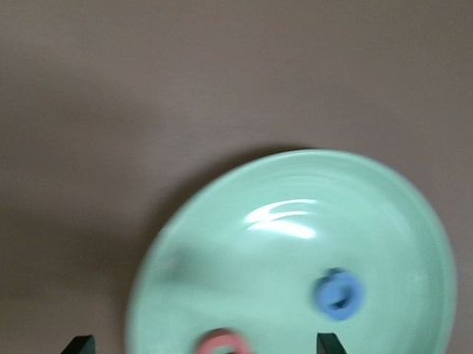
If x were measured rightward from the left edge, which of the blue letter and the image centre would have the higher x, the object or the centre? The object
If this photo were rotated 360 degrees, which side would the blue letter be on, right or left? Right
